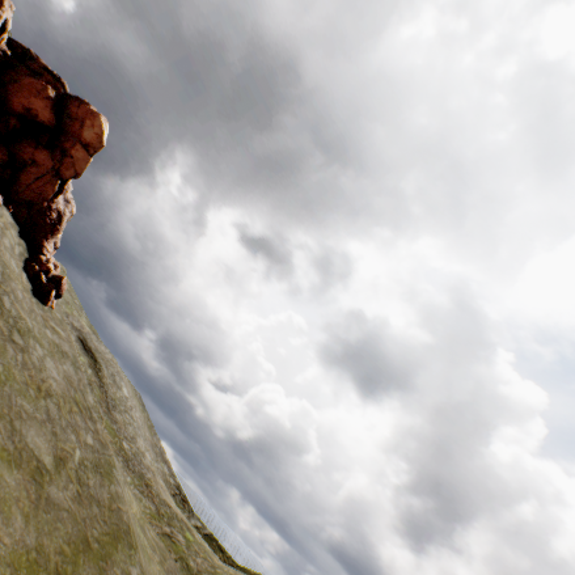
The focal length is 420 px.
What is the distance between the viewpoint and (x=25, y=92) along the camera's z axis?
851 inches

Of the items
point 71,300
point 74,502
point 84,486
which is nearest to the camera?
point 74,502

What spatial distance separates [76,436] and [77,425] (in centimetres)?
77

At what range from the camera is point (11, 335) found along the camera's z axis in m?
17.0

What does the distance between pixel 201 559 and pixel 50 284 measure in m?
26.2

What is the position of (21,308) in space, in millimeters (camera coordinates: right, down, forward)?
(-12898, 961, 18977)

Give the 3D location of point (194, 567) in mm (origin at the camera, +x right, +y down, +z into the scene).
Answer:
(-7569, 21495, 33835)

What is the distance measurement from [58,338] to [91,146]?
39.0ft

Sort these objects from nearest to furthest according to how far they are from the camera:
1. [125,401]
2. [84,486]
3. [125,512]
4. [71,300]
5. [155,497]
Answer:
[84,486] → [125,512] → [155,497] → [125,401] → [71,300]

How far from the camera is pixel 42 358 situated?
19.3 meters

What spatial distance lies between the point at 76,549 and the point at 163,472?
46.2 meters

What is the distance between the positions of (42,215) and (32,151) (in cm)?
442

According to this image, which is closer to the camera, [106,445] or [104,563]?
[104,563]

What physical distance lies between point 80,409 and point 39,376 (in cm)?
345

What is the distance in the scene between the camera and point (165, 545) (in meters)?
33.0

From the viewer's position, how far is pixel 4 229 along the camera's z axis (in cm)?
2081

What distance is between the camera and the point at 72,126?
24067 mm

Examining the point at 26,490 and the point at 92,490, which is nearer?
the point at 26,490

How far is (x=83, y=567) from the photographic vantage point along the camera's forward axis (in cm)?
1513

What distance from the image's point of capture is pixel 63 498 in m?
15.9

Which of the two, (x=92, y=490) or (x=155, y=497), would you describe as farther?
(x=155, y=497)

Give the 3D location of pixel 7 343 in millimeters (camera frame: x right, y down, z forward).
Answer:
(-11761, 2300, 16478)

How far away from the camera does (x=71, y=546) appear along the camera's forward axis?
15.0 metres
